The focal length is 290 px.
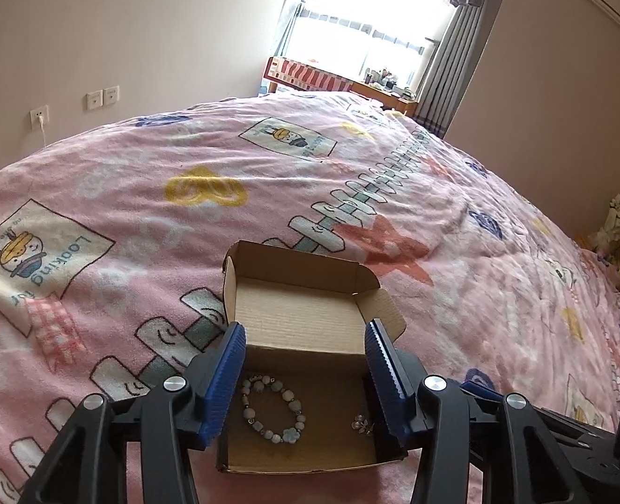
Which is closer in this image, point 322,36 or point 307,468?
point 307,468

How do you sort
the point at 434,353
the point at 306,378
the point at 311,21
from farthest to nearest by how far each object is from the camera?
the point at 311,21 > the point at 434,353 > the point at 306,378

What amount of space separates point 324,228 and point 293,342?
0.679ft

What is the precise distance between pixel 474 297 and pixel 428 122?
220.4cm

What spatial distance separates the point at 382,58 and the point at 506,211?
209.4 centimetres

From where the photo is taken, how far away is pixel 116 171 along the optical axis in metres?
0.366

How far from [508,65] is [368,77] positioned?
1.057m

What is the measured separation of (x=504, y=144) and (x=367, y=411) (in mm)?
1933

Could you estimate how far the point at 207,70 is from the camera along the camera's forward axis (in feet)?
4.659

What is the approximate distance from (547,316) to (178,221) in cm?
72.7

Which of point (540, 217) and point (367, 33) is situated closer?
point (540, 217)

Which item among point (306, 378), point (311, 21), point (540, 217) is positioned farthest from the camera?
point (311, 21)

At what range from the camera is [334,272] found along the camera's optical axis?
13.00 inches

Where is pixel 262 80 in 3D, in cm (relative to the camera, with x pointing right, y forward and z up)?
(-36.7, 199.7, 137.4)

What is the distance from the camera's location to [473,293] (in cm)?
43.0

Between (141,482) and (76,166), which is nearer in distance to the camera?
(141,482)

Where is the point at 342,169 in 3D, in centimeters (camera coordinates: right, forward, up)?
(6.8, 58.1, 17.2)

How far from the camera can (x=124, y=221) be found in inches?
12.10

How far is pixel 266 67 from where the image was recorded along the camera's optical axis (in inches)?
76.32

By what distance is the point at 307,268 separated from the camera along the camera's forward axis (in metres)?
0.321

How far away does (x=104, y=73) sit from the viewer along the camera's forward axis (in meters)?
0.893

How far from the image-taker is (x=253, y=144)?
55.8 cm

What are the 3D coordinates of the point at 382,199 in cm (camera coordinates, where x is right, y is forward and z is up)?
(14.0, 53.7, 10.2)
